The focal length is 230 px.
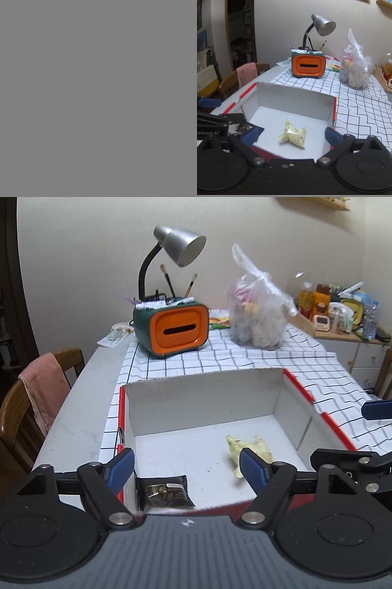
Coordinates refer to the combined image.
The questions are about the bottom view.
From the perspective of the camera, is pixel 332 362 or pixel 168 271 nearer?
pixel 332 362

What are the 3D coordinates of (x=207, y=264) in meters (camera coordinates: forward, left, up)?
(0.884, -0.056, 0.567)

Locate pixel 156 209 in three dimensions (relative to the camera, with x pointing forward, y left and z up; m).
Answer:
(0.708, 0.156, 0.779)

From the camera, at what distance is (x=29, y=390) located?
0.512 m

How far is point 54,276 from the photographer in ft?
2.605

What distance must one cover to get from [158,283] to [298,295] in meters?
0.622

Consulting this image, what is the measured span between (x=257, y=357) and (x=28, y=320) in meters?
2.567

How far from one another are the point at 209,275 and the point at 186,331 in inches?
18.51

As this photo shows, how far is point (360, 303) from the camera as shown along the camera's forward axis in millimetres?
862

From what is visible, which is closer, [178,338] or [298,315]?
[178,338]

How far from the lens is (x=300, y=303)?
2.772 feet

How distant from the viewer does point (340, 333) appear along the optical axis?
2.682 ft

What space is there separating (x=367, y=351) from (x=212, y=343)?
78.0 cm

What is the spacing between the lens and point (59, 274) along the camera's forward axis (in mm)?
792

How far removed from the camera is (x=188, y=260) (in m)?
0.665

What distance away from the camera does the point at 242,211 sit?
0.745 metres
